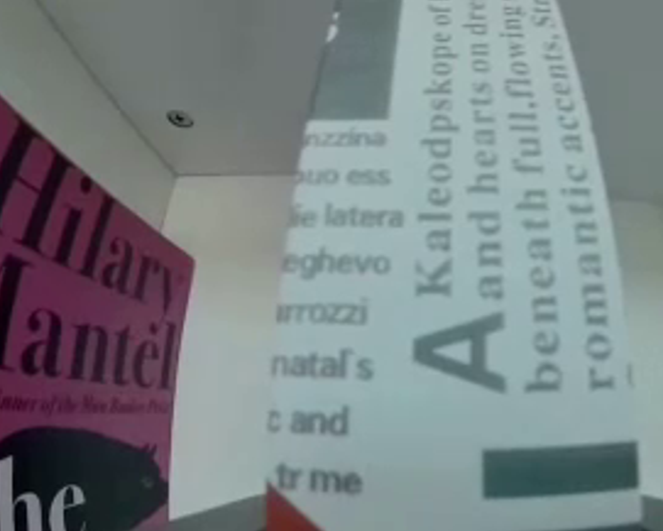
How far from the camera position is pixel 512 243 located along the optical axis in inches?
2.36

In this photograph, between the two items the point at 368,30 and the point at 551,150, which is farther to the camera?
the point at 368,30

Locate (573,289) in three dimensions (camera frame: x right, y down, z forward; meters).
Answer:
(0.041, 0.004, 0.054)

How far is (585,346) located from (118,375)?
18.6cm

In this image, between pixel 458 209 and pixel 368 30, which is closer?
pixel 458 209

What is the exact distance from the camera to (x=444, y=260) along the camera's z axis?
0.064 metres

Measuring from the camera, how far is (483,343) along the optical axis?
57 mm

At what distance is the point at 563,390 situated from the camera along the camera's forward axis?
50 mm

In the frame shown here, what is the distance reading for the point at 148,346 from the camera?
0.620ft

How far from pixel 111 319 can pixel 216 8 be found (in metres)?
0.136

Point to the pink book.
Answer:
[18, 338]

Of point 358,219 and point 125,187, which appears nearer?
point 358,219

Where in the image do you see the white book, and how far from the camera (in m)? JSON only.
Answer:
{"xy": [446, 292], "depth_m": 0.062}

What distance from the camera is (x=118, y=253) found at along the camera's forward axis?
170mm

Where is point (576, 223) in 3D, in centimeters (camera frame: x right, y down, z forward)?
(4.4, -0.8, 5.7)

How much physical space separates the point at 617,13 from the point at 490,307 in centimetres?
13.5

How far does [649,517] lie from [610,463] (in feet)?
0.109

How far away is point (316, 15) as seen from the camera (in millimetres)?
136

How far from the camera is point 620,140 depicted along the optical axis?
0.156 metres
